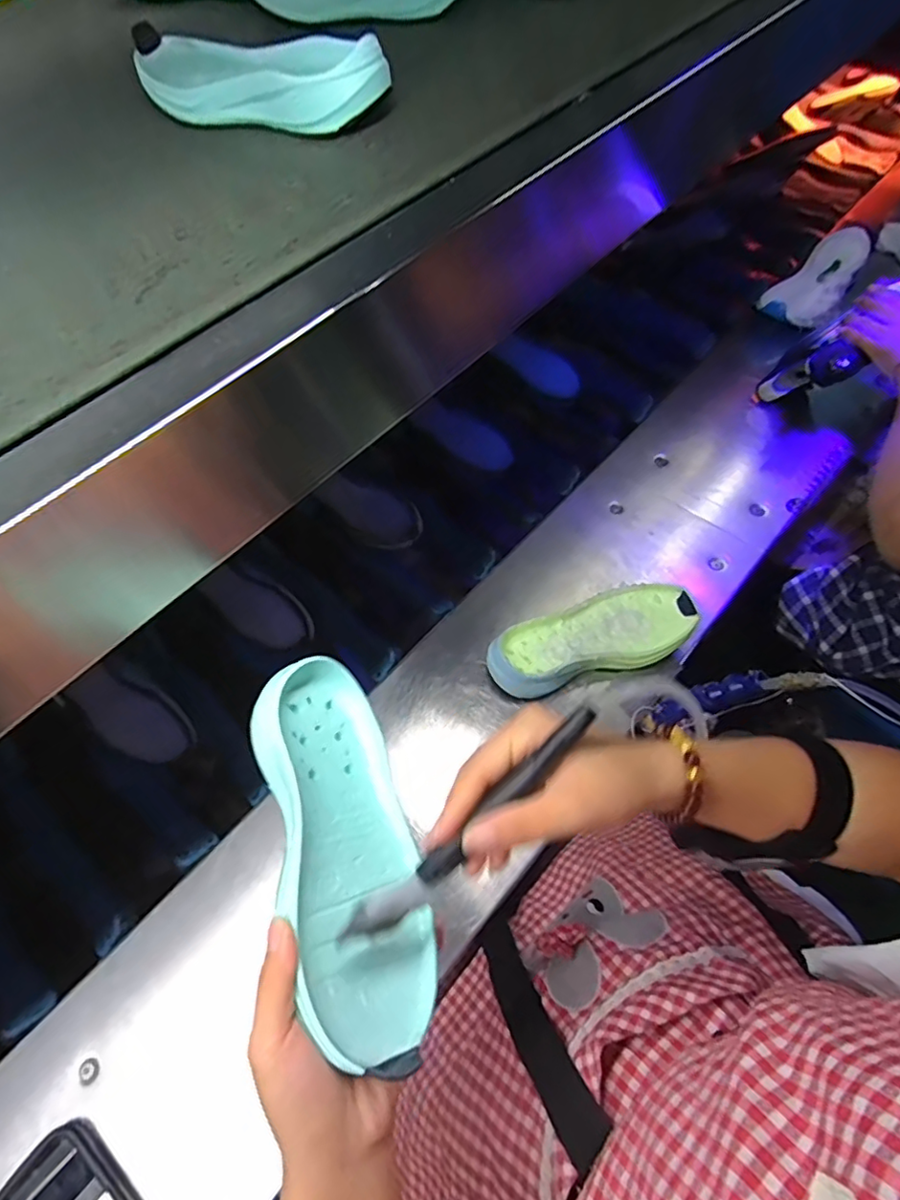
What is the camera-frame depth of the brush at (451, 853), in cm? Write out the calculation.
Edges: (345, 940), (596, 715)
Real size across the view ≈ 16.6 cm
Size in pixels = sqrt((596 - 345)^2 + (940 - 715)^2) = 337 px
Focal length ≈ 580 px
Depth = focal length * real size / size in pixels = 580 * 16.6 / 337 = 28.6 cm
